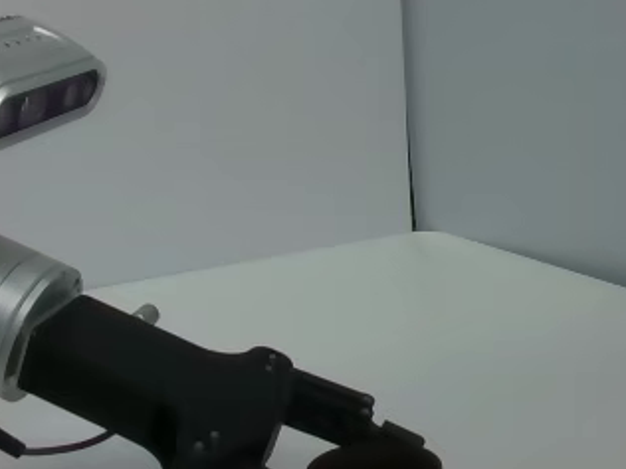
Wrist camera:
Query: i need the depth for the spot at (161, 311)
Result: approximately 0.782 meters
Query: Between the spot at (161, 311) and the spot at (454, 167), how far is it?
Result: approximately 0.261 meters
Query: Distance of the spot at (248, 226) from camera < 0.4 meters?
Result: no
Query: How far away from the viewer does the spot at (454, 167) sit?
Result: approximately 0.907 meters
